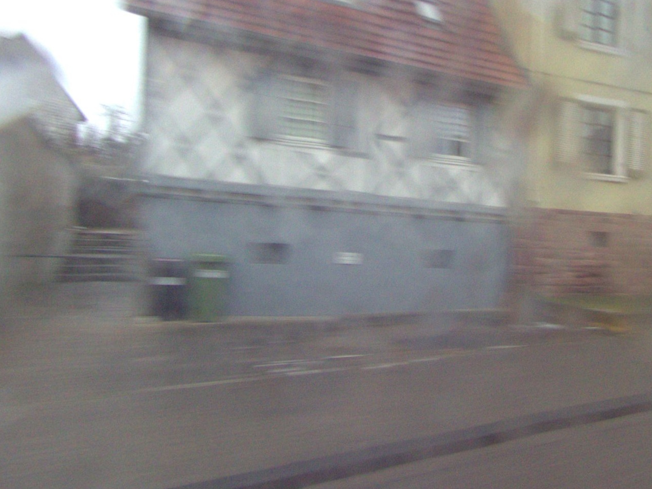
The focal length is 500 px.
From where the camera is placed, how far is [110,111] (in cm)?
2417

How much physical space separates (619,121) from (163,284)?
33.7ft

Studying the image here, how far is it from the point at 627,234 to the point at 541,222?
244 cm

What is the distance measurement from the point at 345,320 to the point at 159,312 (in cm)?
309

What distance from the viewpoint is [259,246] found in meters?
9.16

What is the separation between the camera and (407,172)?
9618 millimetres

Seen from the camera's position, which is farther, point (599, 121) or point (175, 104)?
point (599, 121)

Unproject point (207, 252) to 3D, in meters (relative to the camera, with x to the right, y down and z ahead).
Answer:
(-1.87, 0.12, 8.17)

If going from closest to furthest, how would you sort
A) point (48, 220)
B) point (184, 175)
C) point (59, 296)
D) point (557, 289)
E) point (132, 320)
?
point (132, 320), point (184, 175), point (59, 296), point (557, 289), point (48, 220)

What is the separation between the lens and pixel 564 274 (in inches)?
419

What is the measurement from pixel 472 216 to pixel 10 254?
849 centimetres

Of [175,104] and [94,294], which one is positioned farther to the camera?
[94,294]

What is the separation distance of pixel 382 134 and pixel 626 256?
6.47 meters

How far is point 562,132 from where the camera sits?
414 inches

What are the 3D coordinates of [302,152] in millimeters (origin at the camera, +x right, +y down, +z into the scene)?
(-414, -1588, 9006)

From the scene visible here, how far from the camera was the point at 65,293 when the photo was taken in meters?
9.99

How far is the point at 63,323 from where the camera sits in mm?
7510

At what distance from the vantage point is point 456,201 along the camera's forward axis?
32.7 ft

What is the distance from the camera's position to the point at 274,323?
8190mm

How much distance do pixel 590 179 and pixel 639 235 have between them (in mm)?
1846

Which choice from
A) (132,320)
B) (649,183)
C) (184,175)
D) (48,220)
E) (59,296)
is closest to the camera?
(132,320)

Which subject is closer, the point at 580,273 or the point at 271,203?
the point at 271,203

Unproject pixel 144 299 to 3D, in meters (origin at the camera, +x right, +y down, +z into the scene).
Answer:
(-2.93, 0.86, 8.43)
